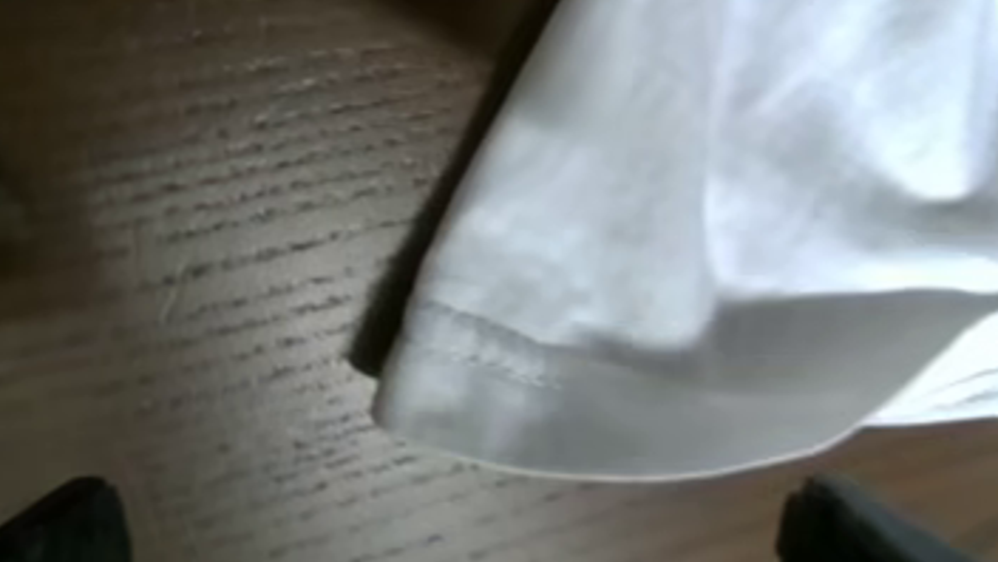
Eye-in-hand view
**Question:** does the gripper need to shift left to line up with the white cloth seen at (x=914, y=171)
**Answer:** No.

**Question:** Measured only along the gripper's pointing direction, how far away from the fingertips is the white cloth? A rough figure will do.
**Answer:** 74 mm.

